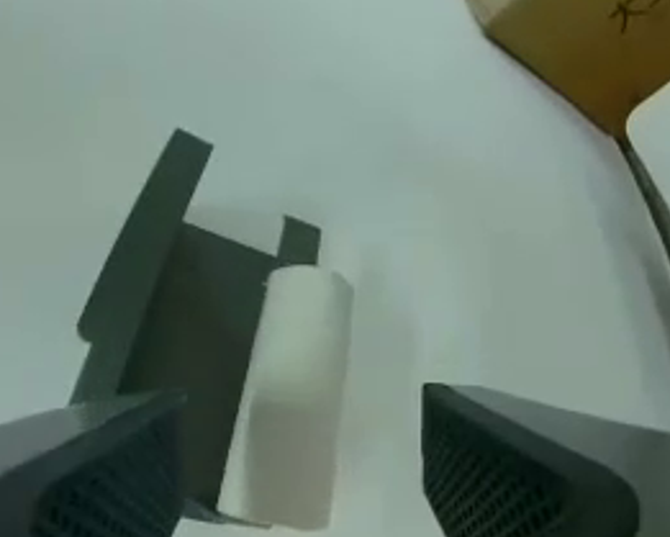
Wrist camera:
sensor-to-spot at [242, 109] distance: 30.9 cm.
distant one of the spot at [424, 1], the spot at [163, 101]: The spot at [424, 1].
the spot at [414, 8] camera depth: 60.4 cm.
